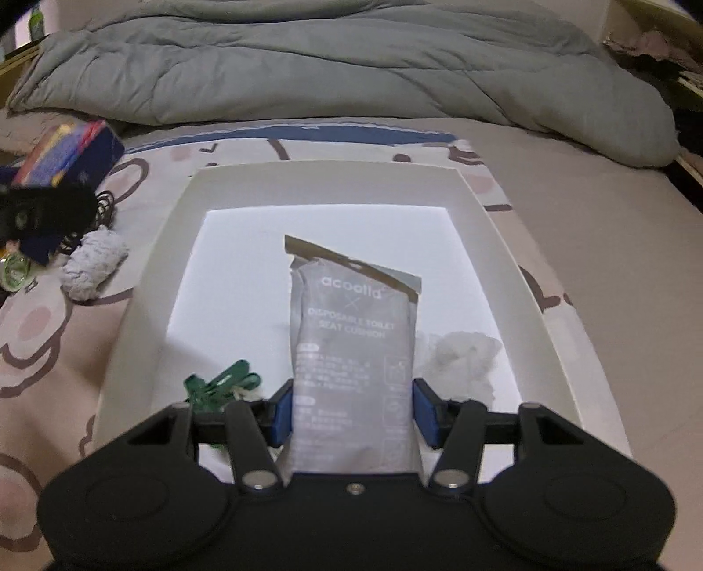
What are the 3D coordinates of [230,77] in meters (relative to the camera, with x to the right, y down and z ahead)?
(-0.234, -0.414, 0.459)

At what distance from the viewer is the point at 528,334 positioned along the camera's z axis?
0.681ft

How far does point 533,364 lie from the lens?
200 mm

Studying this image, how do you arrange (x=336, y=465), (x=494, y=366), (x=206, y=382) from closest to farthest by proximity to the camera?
(x=336, y=465), (x=206, y=382), (x=494, y=366)

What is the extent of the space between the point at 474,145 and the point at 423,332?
16.46 inches

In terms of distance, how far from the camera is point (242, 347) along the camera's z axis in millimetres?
220

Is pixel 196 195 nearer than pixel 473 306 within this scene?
No

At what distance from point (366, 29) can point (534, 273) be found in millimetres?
604

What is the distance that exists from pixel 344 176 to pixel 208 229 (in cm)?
14.6

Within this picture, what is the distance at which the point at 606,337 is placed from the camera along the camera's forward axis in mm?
264

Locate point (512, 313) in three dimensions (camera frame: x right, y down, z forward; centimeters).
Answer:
(11.6, 0.7, 22.7)

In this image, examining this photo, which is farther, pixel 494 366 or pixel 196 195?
pixel 196 195

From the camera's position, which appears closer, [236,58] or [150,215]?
[150,215]

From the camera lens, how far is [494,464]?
0.168m

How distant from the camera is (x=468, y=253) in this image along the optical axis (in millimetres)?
297

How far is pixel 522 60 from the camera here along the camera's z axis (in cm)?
52.1

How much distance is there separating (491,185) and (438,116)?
311 millimetres

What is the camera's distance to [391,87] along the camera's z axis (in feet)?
1.670

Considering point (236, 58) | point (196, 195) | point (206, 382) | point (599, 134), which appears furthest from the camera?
point (599, 134)

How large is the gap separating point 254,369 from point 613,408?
0.269 metres

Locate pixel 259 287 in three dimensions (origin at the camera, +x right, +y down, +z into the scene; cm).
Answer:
(-7.9, -1.4, 25.5)

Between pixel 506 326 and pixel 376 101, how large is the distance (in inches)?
19.08

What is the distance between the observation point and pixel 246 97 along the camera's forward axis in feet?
1.554
